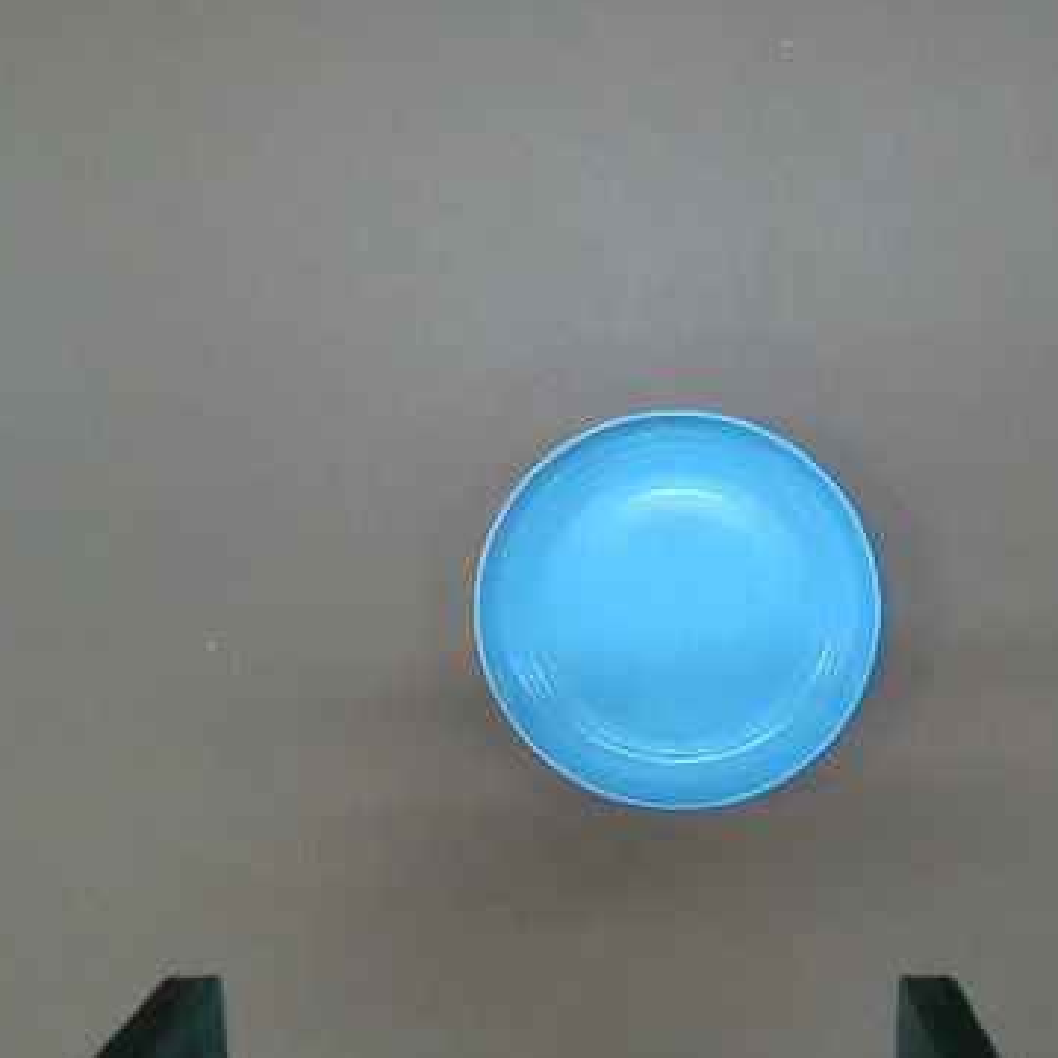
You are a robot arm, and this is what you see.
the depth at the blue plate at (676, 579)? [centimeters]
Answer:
I'd estimate 57.0 cm.
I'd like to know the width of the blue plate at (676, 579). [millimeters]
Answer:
196 mm
